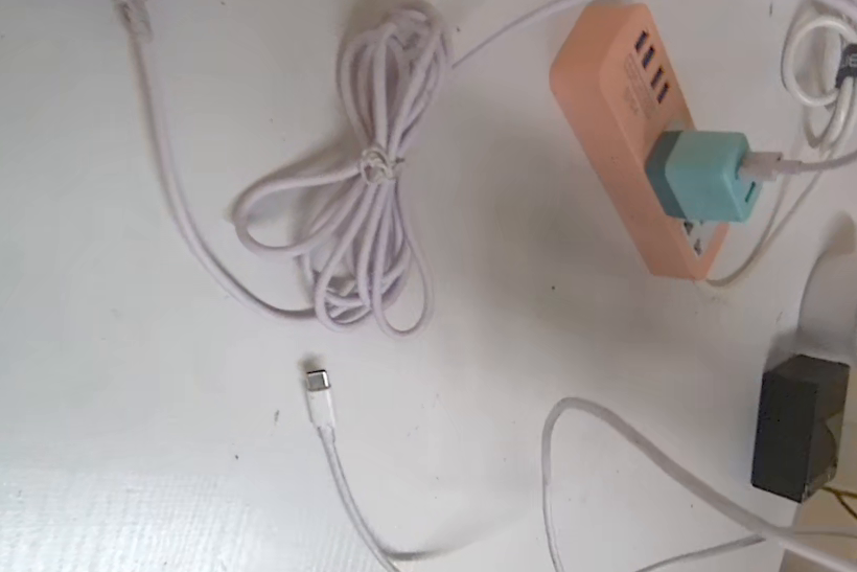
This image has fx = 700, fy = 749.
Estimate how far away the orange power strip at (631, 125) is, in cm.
38.1
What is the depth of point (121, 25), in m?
0.212
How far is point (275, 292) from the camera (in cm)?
26.5
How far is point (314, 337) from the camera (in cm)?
28.1
